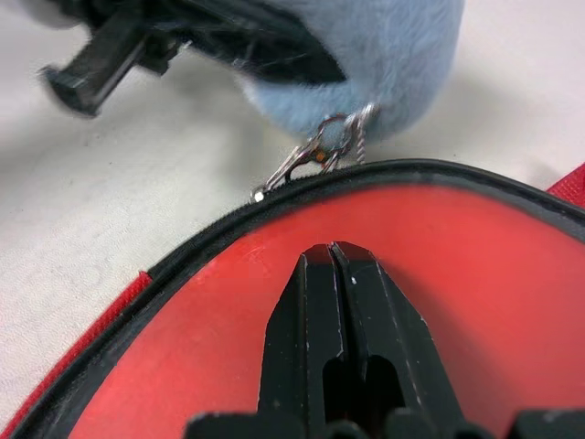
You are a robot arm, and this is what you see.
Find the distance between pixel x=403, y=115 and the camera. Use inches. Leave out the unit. 4.7
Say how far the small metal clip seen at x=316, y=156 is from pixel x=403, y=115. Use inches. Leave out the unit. 1.3
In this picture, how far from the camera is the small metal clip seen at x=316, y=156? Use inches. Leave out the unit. 5.0
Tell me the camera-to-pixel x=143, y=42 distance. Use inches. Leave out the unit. 4.5
